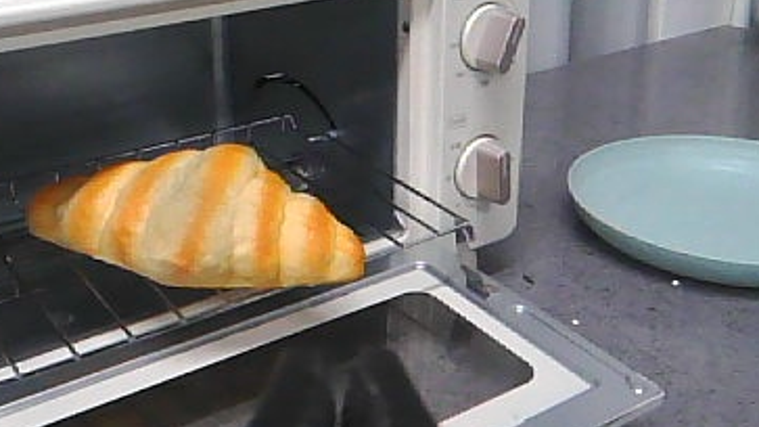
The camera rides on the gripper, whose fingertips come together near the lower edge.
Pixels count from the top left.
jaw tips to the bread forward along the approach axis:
300mm
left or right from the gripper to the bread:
left
